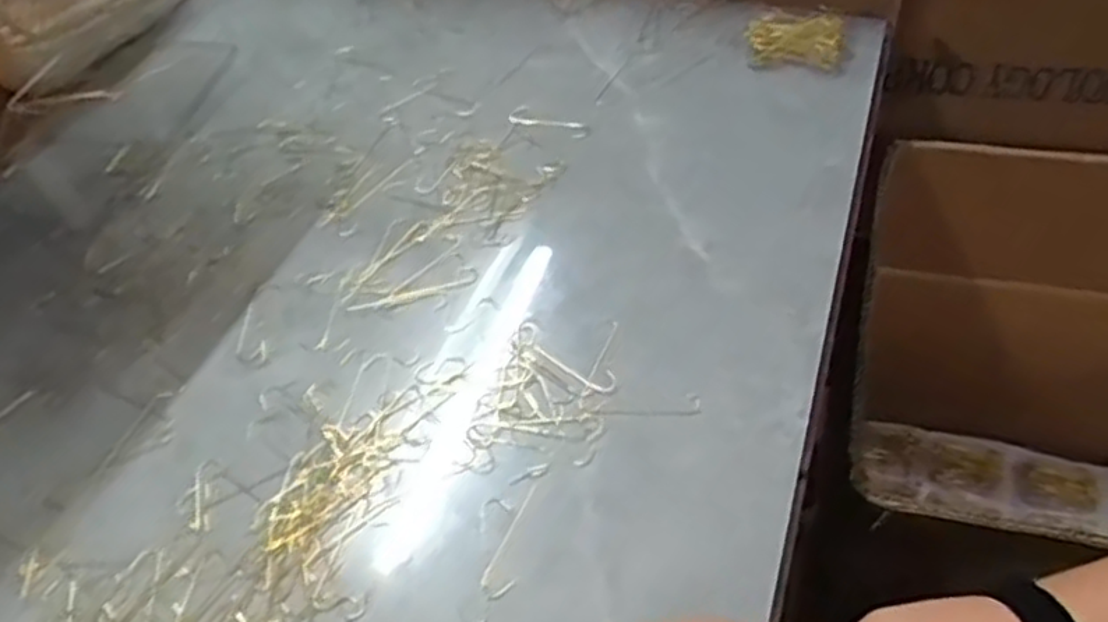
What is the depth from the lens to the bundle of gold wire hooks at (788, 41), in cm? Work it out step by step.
Opposite edges: (745, 38), (845, 43)
Physical size across the view ≈ 7.6 cm
Size in the image = √((845 - 745)² + (43 - 38)²) = 100 px
Focal length ≈ 870 px
Distance = focal length × physical size / size in the image = 870 × 7.6 / 100 = 66.1 cm
